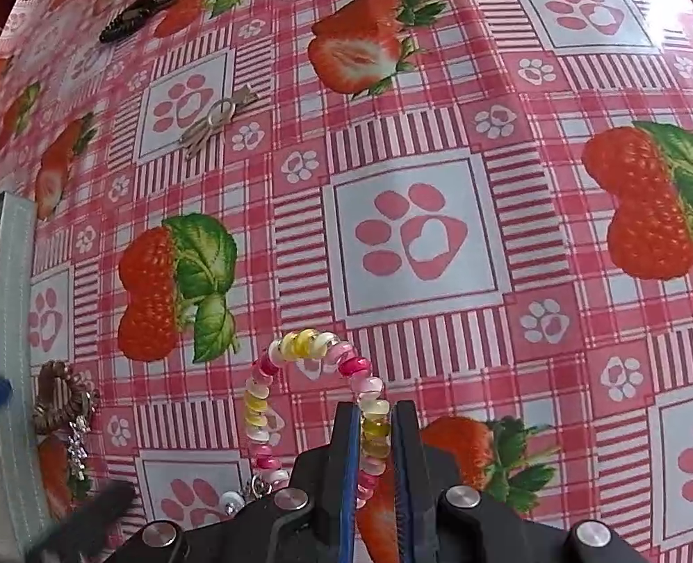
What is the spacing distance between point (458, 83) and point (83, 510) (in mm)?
239

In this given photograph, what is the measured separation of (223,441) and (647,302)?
20.2cm

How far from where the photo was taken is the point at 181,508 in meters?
0.19

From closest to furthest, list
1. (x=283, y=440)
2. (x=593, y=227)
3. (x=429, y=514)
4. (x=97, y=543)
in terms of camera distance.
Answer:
(x=429, y=514)
(x=97, y=543)
(x=593, y=227)
(x=283, y=440)

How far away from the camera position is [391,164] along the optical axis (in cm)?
19.2

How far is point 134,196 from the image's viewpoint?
0.791 feet

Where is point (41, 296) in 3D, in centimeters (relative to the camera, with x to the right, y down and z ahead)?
(-22.2, 0.7, 25.3)

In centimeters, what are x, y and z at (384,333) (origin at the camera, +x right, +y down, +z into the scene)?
(1.6, 2.2, 17.7)

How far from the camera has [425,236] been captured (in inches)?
7.07

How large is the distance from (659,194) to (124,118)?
33.0 cm

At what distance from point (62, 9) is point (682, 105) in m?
0.66

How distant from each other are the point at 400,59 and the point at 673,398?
211 mm

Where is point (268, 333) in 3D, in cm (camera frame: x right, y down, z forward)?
(-3.6, 2.3, 19.3)

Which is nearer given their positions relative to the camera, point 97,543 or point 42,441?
point 97,543

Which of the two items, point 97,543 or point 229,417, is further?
point 229,417

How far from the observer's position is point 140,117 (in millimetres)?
257

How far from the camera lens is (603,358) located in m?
0.15

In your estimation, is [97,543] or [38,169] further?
[38,169]

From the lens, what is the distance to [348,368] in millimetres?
127

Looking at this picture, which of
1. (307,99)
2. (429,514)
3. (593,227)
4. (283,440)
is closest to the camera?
(429,514)

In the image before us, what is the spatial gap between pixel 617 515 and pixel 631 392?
53mm

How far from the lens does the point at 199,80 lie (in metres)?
0.25

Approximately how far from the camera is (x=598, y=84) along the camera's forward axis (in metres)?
0.17
